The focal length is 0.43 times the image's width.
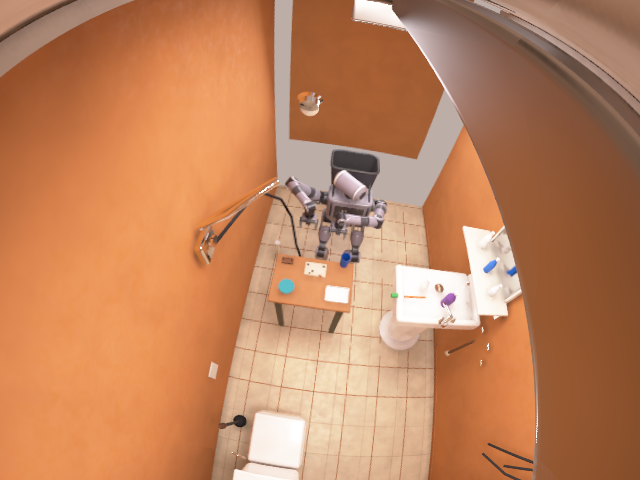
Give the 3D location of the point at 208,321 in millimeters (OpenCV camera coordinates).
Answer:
(-746, 545, 1704)

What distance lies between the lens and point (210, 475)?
5.533 ft

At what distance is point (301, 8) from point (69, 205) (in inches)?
131.68

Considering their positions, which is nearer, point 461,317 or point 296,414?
point 461,317

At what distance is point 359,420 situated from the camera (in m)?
2.155

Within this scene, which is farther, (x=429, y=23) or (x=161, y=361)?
(x=161, y=361)

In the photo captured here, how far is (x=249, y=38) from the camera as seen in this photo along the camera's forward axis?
1.491 m

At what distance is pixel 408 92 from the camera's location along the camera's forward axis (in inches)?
129.61

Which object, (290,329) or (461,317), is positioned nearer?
(461,317)

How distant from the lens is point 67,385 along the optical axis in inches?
19.01

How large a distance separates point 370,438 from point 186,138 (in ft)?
8.799

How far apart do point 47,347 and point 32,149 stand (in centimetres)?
49.1

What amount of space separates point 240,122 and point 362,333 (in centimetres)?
218.4

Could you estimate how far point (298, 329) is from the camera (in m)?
2.614

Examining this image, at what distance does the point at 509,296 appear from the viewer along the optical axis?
1532mm

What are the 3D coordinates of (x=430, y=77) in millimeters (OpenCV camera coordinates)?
(1459, -2146, 3038)

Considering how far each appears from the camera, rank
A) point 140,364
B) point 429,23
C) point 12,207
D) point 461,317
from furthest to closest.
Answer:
1. point 461,317
2. point 140,364
3. point 12,207
4. point 429,23

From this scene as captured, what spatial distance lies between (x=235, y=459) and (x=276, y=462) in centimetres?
57.0

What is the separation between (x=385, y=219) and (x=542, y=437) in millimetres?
3498

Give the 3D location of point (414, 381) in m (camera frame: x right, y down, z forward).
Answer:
(0.928, 1.390, 2.381)

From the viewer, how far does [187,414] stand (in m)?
1.351

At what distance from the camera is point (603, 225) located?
0.201 feet

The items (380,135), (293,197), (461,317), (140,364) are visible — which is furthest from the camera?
(380,135)
